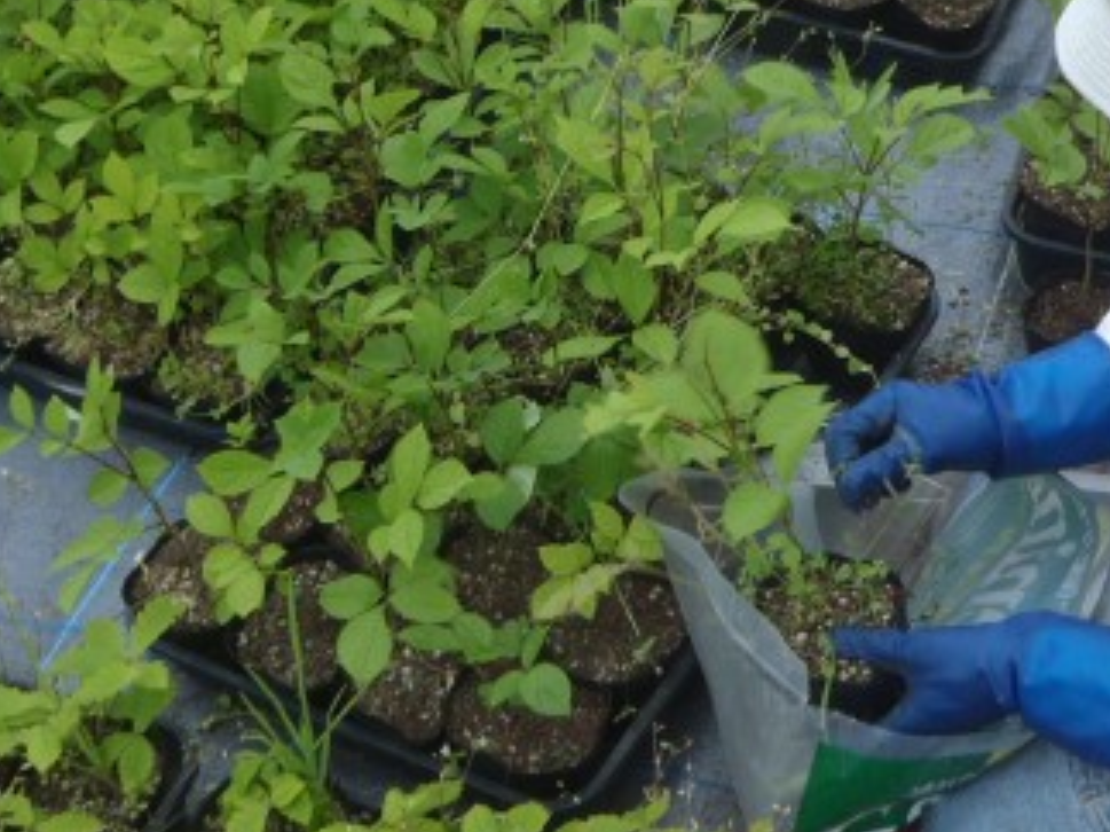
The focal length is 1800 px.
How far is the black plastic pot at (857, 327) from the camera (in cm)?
244.5
